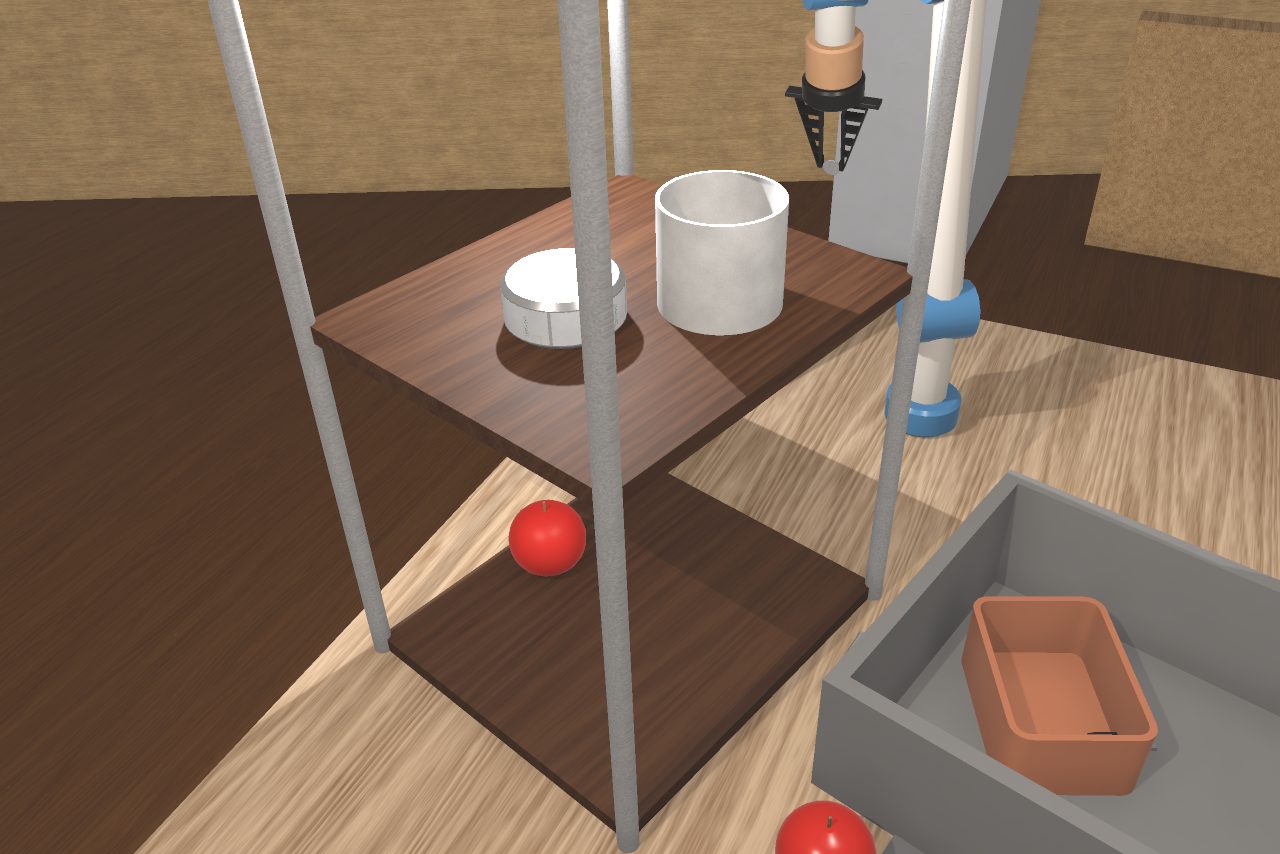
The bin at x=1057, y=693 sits 0.876 m from the camera.
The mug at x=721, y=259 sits 0.685 m from the camera.
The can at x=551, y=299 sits 0.693 m from the camera.
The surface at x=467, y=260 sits 0.816 m from the camera.
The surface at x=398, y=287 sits 0.784 m from the camera.
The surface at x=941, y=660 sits 0.911 m from the camera.
